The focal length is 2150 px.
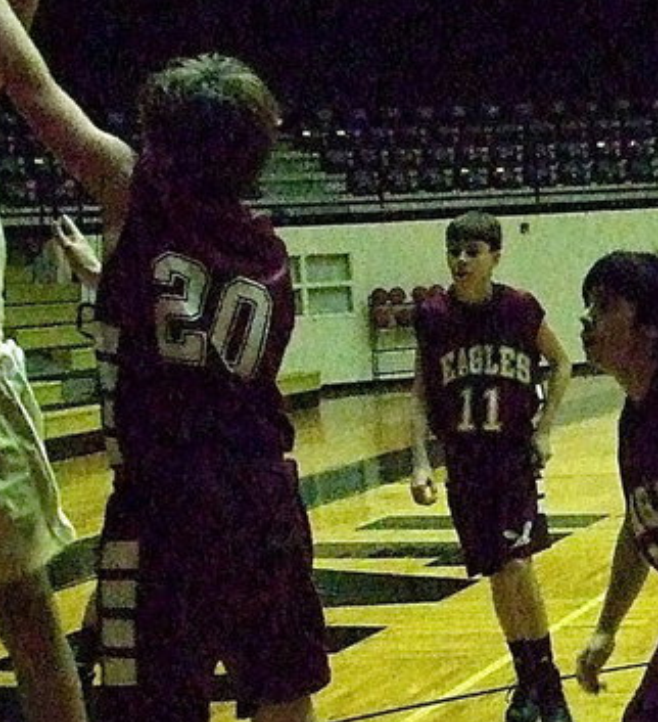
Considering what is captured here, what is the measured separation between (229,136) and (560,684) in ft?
11.0

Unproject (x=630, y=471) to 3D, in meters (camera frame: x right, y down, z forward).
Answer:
(0.52, 0.19, 3.79)

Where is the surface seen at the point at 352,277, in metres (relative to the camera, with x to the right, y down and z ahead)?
(0.26, -0.96, 24.87)

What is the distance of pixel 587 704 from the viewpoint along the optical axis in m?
6.46

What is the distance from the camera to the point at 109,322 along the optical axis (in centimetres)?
315

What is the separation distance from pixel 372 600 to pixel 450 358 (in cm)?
257

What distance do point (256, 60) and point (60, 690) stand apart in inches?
871

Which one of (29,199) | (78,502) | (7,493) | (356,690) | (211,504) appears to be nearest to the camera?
(211,504)

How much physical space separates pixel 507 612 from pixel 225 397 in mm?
3153

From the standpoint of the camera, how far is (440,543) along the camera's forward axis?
10.5 m

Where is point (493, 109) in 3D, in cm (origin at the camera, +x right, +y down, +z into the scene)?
(200, -306, 2670)

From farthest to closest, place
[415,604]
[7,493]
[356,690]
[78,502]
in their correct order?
[78,502]
[415,604]
[356,690]
[7,493]

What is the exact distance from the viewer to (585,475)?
13.6 meters

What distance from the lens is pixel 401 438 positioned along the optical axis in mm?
17208

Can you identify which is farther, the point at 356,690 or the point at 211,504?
the point at 356,690

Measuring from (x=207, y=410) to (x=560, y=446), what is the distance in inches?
505

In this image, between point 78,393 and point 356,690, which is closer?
point 356,690

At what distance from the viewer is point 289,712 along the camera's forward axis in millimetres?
3269

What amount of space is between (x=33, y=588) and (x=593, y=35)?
82.0 ft

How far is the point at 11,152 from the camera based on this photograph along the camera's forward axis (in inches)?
869

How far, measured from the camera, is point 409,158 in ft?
84.9

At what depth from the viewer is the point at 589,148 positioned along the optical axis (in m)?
27.0

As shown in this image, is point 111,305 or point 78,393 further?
point 78,393
